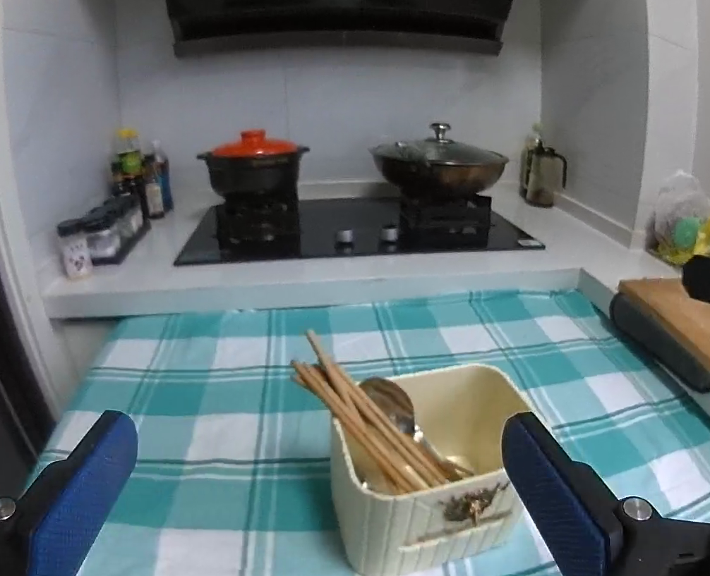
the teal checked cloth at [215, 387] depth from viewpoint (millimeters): 537
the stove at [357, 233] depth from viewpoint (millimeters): 904
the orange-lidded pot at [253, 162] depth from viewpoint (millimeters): 838
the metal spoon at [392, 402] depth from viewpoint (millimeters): 361
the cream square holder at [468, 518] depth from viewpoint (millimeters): 285
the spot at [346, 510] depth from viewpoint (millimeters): 308
